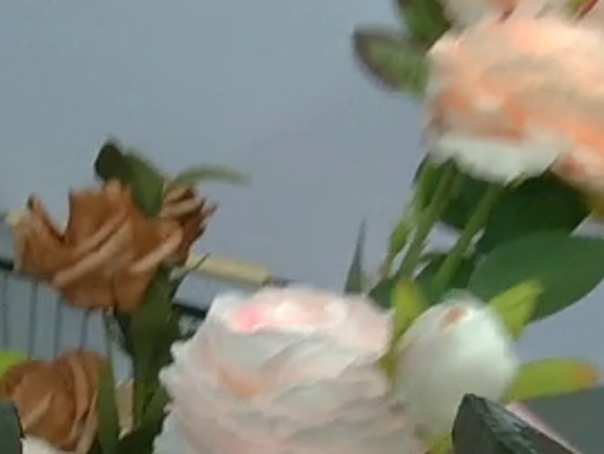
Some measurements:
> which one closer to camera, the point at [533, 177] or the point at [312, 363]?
The point at [312, 363]
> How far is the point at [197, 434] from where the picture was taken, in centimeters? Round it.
21 cm
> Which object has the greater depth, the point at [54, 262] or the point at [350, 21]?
The point at [350, 21]
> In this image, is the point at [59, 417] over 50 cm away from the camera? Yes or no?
No
